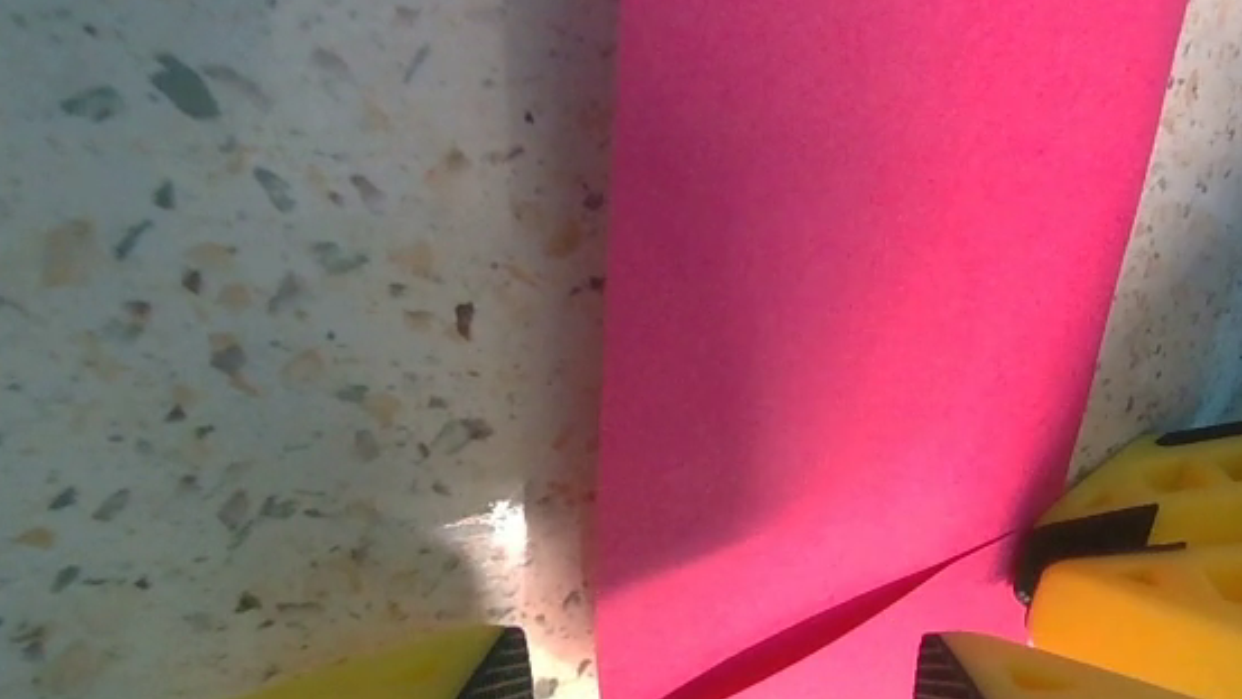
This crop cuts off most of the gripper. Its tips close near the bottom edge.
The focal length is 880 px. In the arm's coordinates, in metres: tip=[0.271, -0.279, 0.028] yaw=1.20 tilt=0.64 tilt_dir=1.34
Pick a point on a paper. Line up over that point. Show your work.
Paper: pixel (870, 216)
Where the gripper would land: (645, 592)
Gap right in the image ≈ 0.032 m
Gap up in the image ≈ 0.041 m
Image right, in the arm's axes = (cos(yaw), sin(yaw)) = (cos(1.20), sin(1.20)) = (0.362, 0.932)
Image up, in the arm's axes = (-sin(yaw), cos(yaw)) = (-0.932, 0.362)
Move = gap right × image right + gap up × image up = 0.032 × (0.362, 0.932) + 0.041 × (-0.932, 0.362) = (-0.027, 0.045) m
Goal = tip + move = (0.271, -0.279) + (-0.027, 0.045) = (0.244, -0.234) m
Length of the move = √((-0.027)² + 0.045²) = 0.052 m
Already lined up (within 0.02 m)? 0.052 ≥ 0.02, so no
